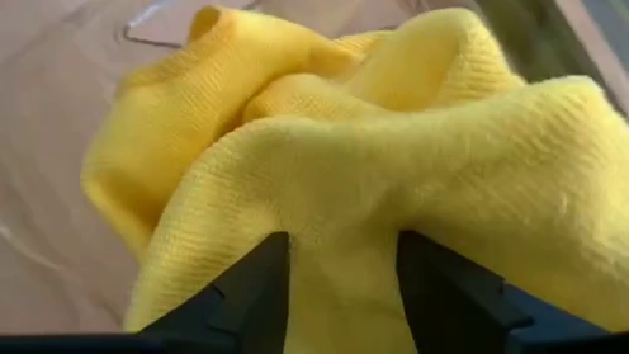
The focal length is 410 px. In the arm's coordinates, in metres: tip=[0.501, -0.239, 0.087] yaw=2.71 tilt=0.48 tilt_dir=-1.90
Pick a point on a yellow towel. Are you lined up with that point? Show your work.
Yellow towel: pixel (360, 137)
Spot straight below the gripper: (351, 249)
Gap right in the picture: about 0.001 m
Gap up in the picture: about 0.026 m
Picture right, in the arm's axes = (cos(yaw), sin(yaw)) = (cos(2.71), sin(2.71)) = (-0.908, 0.418)
Picture up, in the arm's axes = (-sin(yaw), cos(yaw)) = (-0.418, -0.908)
Move = gap right * picture right + gap up * picture up = 0.001 * (-0.908, 0.418) + 0.026 * (-0.418, -0.908) = (-0.012, -0.023) m
New position = tip + move = (0.501, -0.239) + (-0.012, -0.023) = (0.489, -0.262) m
Distance to move = sqrt((-0.012)^2 + (-0.023)^2) = 0.026 m
Lined up (within 0.02 m)? 0.026 >= 0.02, so no
